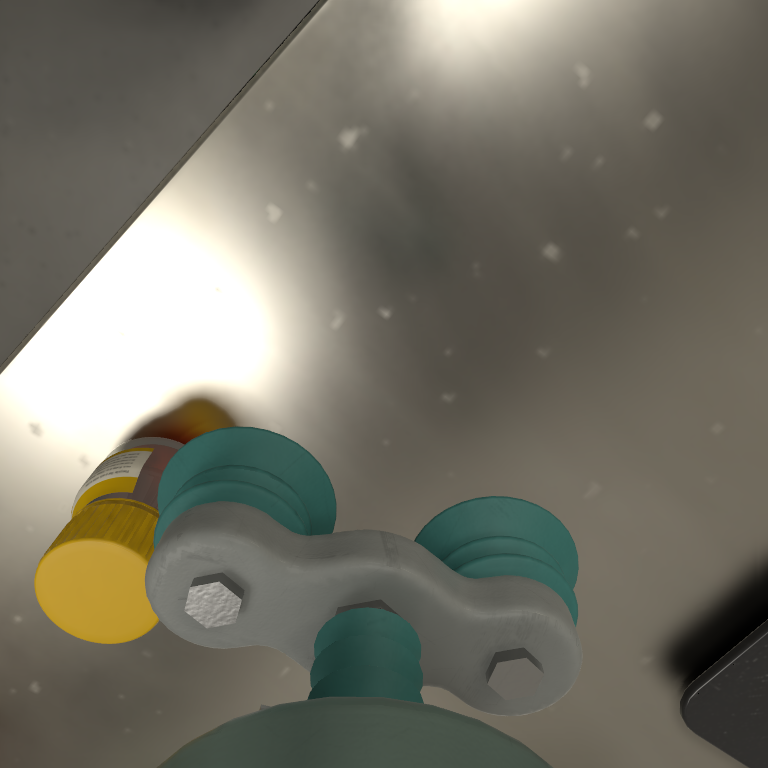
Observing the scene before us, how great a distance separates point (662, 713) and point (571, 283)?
229mm

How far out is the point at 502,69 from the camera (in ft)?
0.775

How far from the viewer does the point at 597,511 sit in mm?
302

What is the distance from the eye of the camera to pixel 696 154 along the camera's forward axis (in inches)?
9.70

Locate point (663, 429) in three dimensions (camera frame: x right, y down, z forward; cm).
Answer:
(11.6, 1.9, 28.7)

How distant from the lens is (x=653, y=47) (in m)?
0.234

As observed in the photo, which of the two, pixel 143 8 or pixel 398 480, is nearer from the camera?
pixel 398 480

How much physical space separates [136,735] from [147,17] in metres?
0.998

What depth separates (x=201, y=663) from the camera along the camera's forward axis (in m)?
0.335

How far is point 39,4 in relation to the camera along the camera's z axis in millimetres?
1007

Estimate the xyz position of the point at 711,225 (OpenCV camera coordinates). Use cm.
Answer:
(12.1, -5.9, 25.6)

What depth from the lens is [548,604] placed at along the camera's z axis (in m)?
0.109

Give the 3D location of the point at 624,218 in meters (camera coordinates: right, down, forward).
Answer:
(0.088, -0.061, 0.255)

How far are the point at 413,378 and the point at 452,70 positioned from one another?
0.114 m

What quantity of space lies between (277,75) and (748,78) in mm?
161

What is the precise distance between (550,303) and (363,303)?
7.2 centimetres

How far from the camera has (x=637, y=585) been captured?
0.317 meters

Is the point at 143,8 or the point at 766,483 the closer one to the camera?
the point at 766,483

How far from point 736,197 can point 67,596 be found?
274mm

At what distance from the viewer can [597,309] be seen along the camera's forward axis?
0.268m

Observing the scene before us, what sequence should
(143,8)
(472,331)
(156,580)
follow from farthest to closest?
(143,8) → (472,331) → (156,580)

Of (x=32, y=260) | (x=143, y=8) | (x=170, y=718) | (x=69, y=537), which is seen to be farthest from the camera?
(x=32, y=260)

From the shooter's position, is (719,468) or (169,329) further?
(719,468)
